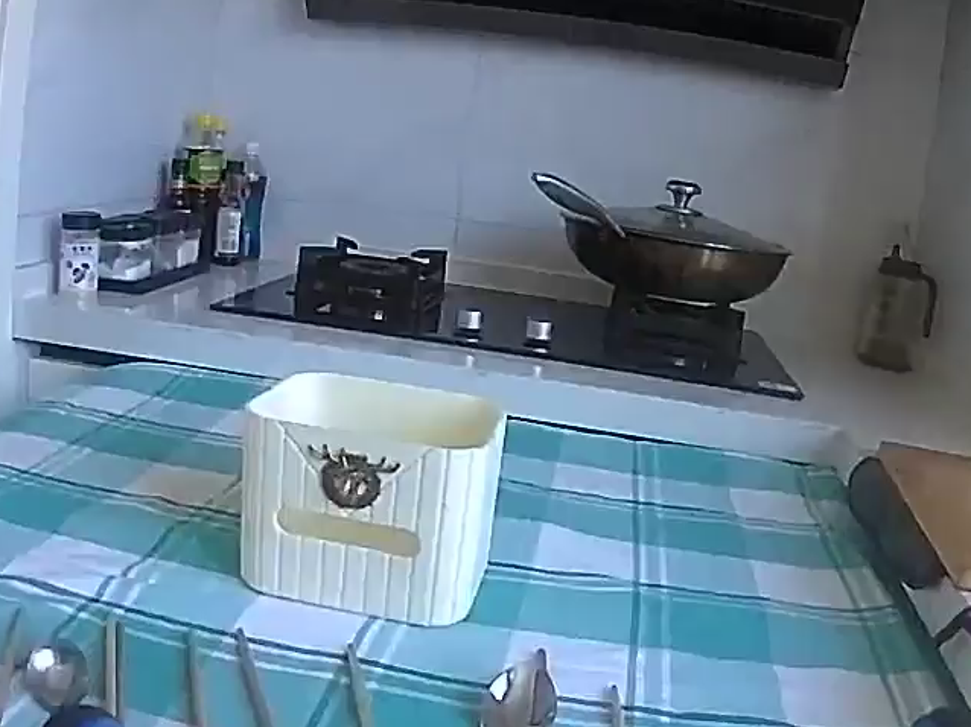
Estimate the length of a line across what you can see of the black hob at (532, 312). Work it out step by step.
Physical span ≈ 69.8 cm
Opposite edges: (288, 275), (769, 349)
Span in the image = √((769 − 288)² + (349 − 275)²) = 487 px
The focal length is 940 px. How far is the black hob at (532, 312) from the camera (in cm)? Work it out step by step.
Distance from the camera = focal length × physical span ÷ span in the image = 940 × 69.8 ÷ 487 = 134.7 cm
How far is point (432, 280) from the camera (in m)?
1.347
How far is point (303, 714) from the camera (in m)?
0.487
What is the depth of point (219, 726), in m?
0.462
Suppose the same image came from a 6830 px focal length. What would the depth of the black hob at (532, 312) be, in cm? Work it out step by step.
Distance from the camera = focal length × physical span ÷ span in the image = 6830 × 69.8 ÷ 487 = 978.9 cm
